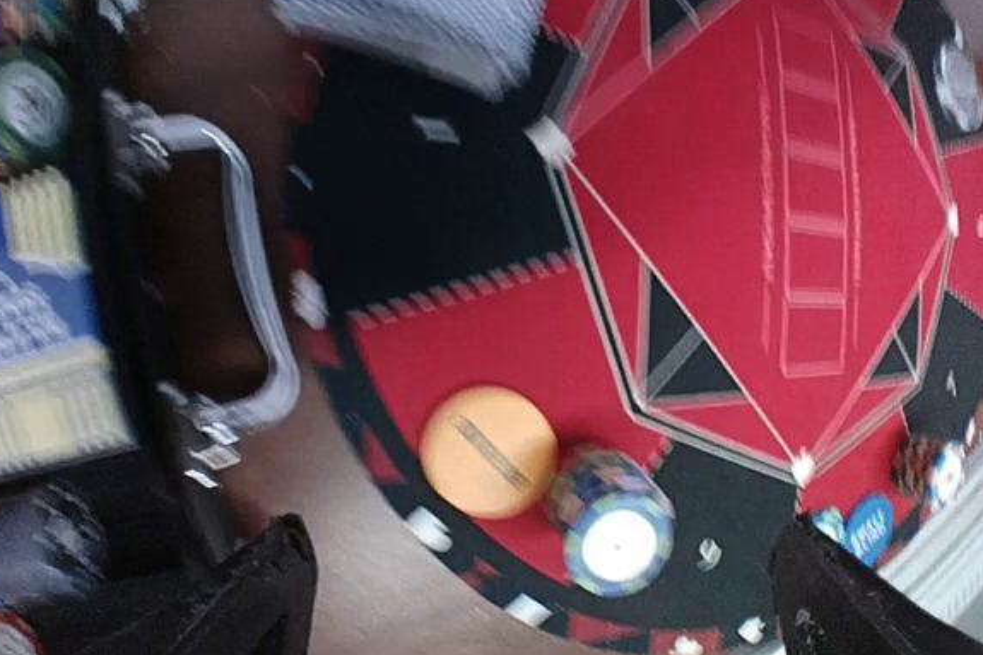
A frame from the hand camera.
<question>In a Cartesian frame with y pointing up over the image, would subtracting the y of the orange button at (486, 452) from the y of the metal handle at (258, 277) give a negative or positive number?</question>
<answer>Positive.</answer>
<question>If a grasp were aimed at the exact centre of this view, on which side of the gripper would the metal handle at (258, 277) be, left or right?</question>
<answer>Left.</answer>
<question>Which way would a fan aimed from the orange button at (486, 452) at the metal handle at (258, 277) push the air, left or right as seen by the camera?</question>
<answer>Left.</answer>
